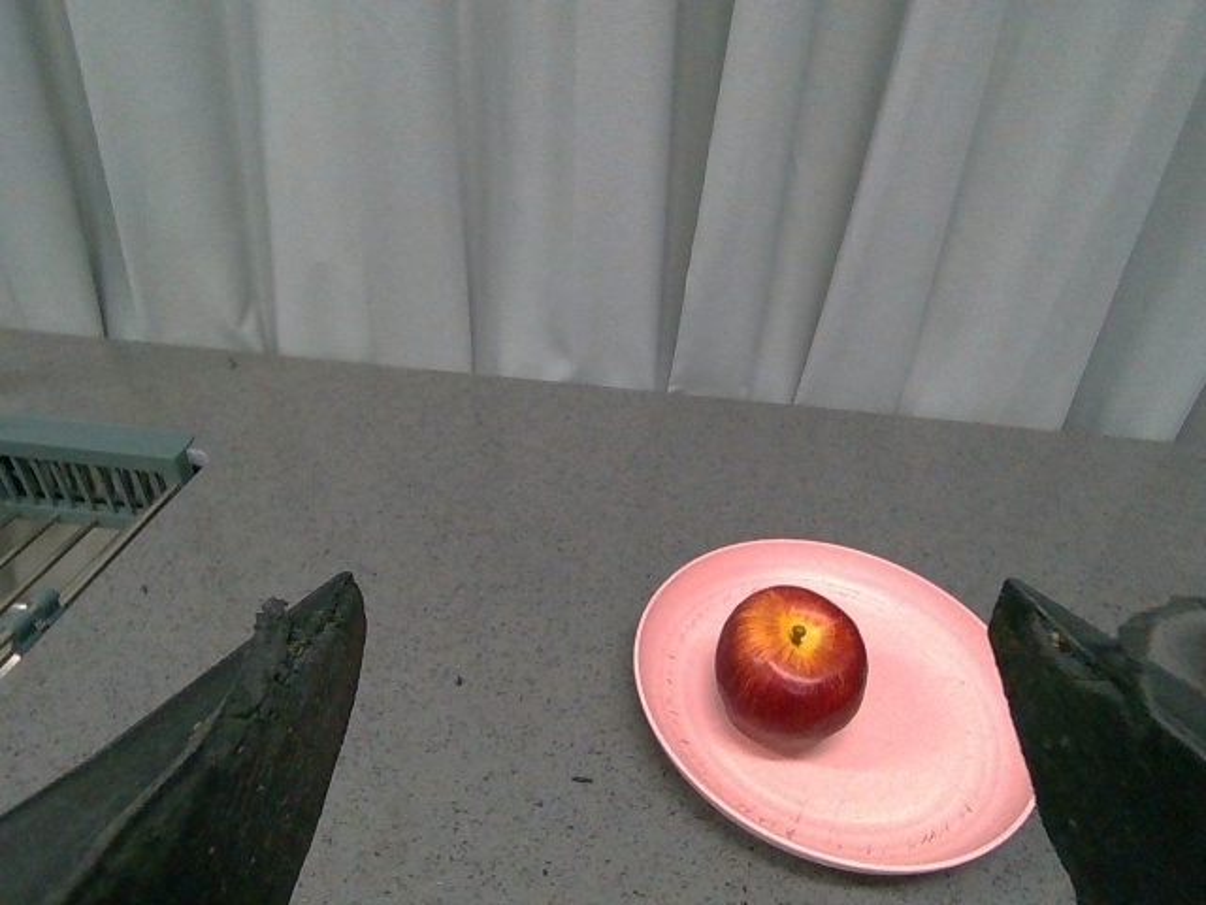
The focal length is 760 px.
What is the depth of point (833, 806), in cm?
38.1
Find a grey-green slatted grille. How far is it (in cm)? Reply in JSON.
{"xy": [81, 485], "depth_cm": 64.7}
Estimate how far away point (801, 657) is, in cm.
37.9
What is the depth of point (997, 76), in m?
0.59
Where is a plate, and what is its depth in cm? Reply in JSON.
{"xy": [918, 787], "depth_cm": 39.3}
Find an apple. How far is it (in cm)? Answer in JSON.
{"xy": [788, 649], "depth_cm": 38.1}
